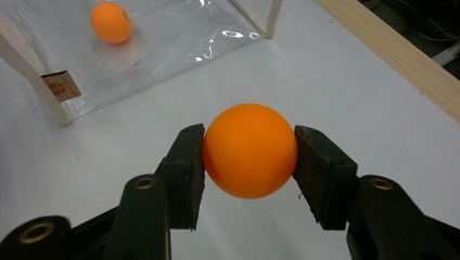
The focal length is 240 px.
Hey, how would you shift the small label at 61,83 so it ends up where the orange ping-pong ball at 109,18 is? Use the camera's left/right, up/down and forward/back. [centimeters]

right by 0.9, up by 7.7, forward by 5.5

Does the small label span less than 0.8 cm in width?

nope

